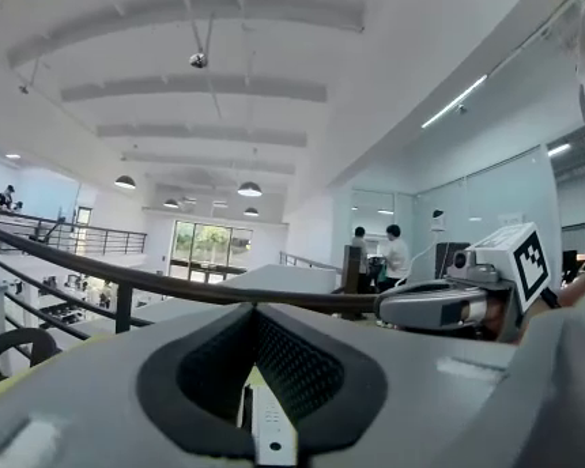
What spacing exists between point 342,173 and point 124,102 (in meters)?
4.498

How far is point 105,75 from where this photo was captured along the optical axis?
2.035 m

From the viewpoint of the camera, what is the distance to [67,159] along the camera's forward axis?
2.813 metres

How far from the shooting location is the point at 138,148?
448.9 centimetres

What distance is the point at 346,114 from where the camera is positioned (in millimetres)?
2475

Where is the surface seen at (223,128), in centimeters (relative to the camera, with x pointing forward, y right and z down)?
(422.6, -156.8, -248.9)

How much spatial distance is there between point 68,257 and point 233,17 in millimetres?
2701

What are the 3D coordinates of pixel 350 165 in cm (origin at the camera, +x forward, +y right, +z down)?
(240.0, 71.7, -80.9)

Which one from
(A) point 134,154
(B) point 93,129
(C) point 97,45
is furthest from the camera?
(A) point 134,154

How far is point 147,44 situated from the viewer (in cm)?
167.6

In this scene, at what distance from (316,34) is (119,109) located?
4301mm

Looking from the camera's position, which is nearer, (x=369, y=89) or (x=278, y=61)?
(x=369, y=89)

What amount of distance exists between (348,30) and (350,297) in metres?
2.672

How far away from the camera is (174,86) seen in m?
2.628

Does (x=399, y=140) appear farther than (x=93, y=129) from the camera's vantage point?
No

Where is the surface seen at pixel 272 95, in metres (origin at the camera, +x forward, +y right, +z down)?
(2.956, -0.256, -2.302)

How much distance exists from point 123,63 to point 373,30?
12.260ft

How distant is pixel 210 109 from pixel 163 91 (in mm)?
1024

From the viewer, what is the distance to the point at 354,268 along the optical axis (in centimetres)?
242.1

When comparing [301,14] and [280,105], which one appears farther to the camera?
[280,105]

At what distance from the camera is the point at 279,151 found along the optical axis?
5071 mm

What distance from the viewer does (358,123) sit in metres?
2.125

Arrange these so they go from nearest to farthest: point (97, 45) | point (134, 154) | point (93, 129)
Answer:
point (97, 45) → point (93, 129) → point (134, 154)
